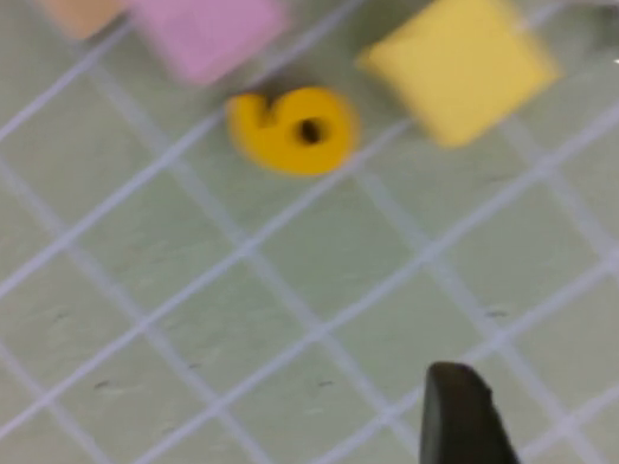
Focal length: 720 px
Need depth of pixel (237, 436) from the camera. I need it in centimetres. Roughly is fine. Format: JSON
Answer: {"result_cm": 28}
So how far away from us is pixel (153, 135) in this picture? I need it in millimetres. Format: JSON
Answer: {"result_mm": 260}
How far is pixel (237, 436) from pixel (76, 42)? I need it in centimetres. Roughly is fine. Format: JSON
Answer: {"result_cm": 16}
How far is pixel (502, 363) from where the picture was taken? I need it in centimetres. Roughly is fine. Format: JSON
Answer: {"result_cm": 27}
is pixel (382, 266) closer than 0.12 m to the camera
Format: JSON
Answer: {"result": false}
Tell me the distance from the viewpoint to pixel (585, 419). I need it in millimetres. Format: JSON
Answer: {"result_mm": 275}
